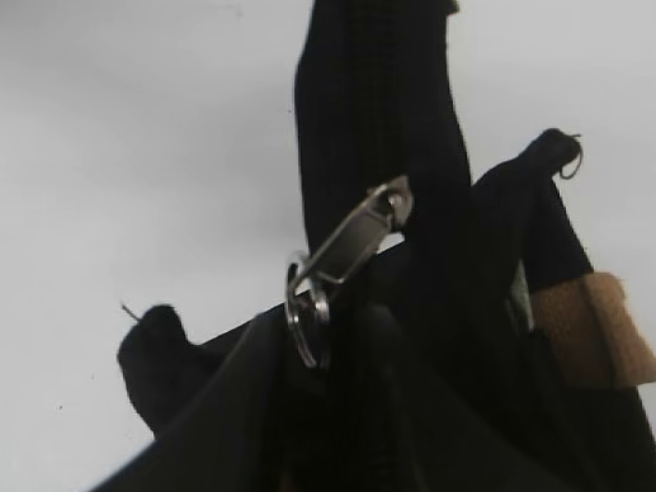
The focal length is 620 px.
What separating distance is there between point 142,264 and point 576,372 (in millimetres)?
229

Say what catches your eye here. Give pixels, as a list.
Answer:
- zipper (345,251)

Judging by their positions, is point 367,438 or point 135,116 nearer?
point 367,438

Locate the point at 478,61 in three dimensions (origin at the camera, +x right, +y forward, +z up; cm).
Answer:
(8.6, 35.5, 10.6)

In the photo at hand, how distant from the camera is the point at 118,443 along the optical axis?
0.942 ft

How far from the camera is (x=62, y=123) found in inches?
12.93

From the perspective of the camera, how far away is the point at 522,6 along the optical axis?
368 millimetres

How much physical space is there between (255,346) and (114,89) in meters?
0.276

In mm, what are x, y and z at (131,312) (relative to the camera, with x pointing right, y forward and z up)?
(-93, 298, -32)

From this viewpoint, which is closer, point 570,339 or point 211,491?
point 211,491

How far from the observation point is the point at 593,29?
366 millimetres

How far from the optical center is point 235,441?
0.077m

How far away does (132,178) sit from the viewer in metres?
0.323

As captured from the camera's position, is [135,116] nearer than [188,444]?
No

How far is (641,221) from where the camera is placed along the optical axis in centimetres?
33.4

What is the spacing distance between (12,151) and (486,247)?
28.1 centimetres

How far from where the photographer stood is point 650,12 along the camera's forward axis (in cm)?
37.3
